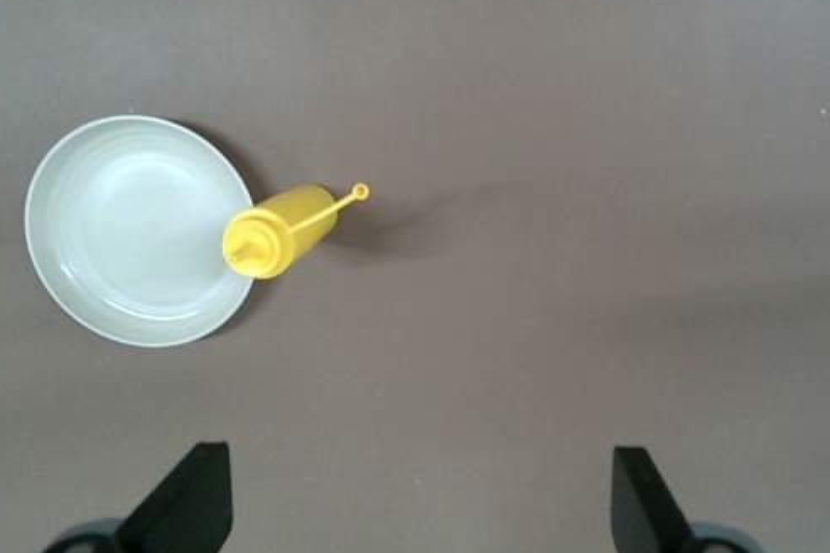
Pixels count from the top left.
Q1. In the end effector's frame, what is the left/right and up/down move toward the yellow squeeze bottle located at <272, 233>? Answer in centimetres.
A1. Left: 11.2 cm, up: 2.4 cm

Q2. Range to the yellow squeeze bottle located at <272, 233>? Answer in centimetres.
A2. Approx. 41.5 cm

